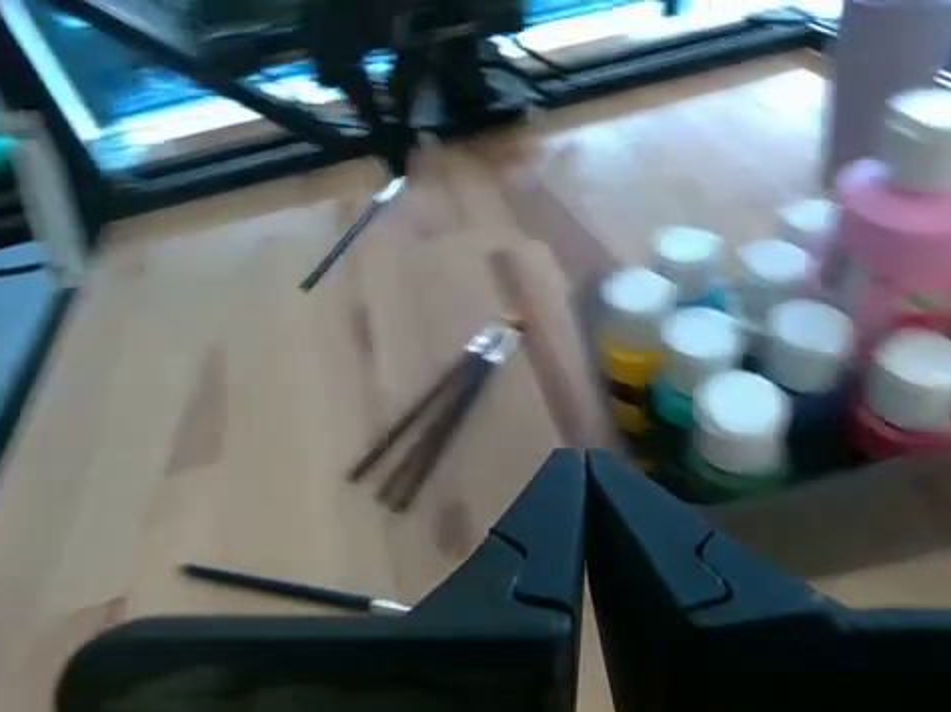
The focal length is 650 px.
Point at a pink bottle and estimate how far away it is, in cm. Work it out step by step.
Pixel: (919, 201)
Edges: (899, 326), (936, 91)
Size in pixels = sqrt((936 - 899)^2 + (326 - 91)^2) = 238 px
Actual size ≈ 7.7 cm
Depth = focal length * actual size / size in pixels = 650 * 7.7 / 238 = 21.0 cm
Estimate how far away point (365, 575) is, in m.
0.298
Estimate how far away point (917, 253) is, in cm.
21.0
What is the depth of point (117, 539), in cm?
33.1
